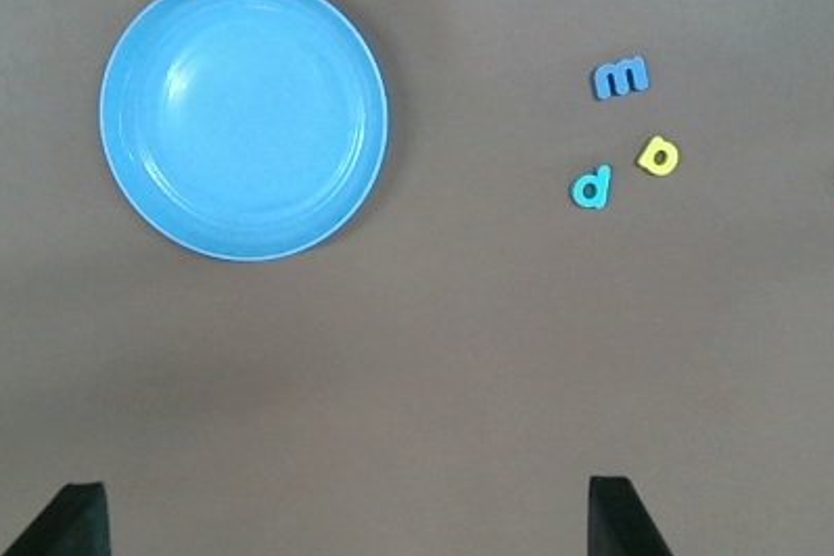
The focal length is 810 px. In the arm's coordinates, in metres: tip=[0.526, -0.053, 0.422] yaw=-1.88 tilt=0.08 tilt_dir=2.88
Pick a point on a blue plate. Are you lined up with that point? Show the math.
Blue plate: pixel (241, 95)
Spot straight below the gripper: (387, 173)
Gap right in the picture ≈ -0.101 m
Gap up in the picture ≈ 0.059 m
Picture right, in the arm's axes = (cos(yaw), sin(yaw)) = (cos(-1.88), sin(-1.88)) = (-0.304, -0.953)
Picture up, in the arm's axes = (-sin(yaw), cos(yaw)) = (0.953, -0.304)
Move = gap right × picture right + gap up × picture up = -0.101 × (-0.304, -0.953) + 0.059 × (0.953, -0.304) = (0.087, 0.078) m
Goal = tip + move = (0.526, -0.053) + (0.087, 0.078) = (0.613, 0.025) m
Length of the move = √(0.087² + 0.078²) = 0.117 m
Lined up (within 0.02 m)? 0.117 ≥ 0.02, so no
